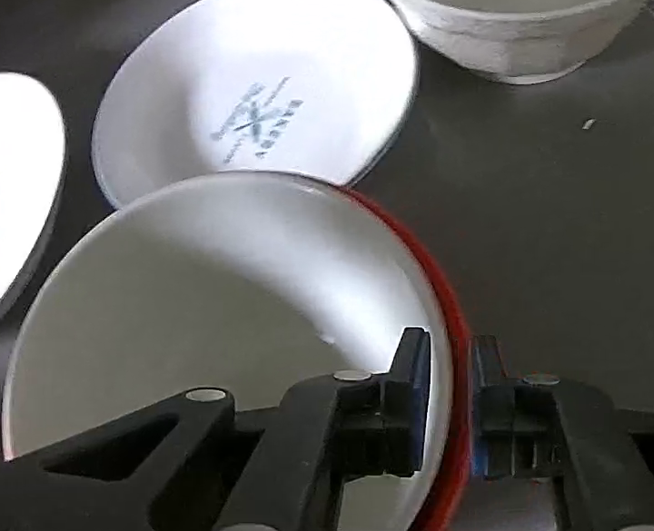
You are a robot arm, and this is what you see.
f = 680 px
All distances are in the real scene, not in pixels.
Quick check: how far is the spot at pixel <118, 316> from the spot at pixel <14, 129>? No need to be exact.
Roughly 9 in

Give a pixel on the dark desk, and its distance along the optical axis in inches.
<594, 221>, 11 in

Pick the nearer of the spot at pixel <481, 280> and the spot at pixel <571, 437>.
The spot at pixel <571, 437>

